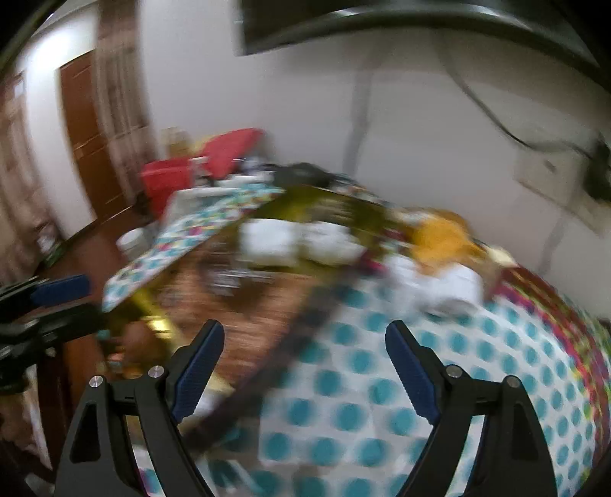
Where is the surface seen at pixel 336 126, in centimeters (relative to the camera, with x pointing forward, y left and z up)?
(41.2, -6.2, 26.6)

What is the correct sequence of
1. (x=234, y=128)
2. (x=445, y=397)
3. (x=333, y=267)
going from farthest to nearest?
1. (x=234, y=128)
2. (x=333, y=267)
3. (x=445, y=397)

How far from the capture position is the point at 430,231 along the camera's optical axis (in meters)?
0.261

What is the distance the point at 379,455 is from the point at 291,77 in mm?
629

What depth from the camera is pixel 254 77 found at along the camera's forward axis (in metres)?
0.483

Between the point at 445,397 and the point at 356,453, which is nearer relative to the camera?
the point at 445,397

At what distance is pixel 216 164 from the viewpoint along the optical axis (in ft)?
1.792

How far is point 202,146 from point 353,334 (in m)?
0.686

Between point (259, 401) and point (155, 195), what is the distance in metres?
0.517

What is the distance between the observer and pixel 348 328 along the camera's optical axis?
0.719 ft

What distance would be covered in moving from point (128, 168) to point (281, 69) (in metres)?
2.422

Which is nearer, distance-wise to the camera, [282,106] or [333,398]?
[333,398]

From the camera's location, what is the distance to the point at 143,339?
16.6cm

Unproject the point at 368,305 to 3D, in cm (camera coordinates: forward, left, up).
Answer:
(23.8, -6.6, -4.7)

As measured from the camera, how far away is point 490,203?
26.4cm

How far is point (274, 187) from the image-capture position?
461 millimetres

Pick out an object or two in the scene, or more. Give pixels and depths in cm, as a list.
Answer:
- tray (301,202): 35.9 cm

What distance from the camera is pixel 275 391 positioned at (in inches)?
6.84
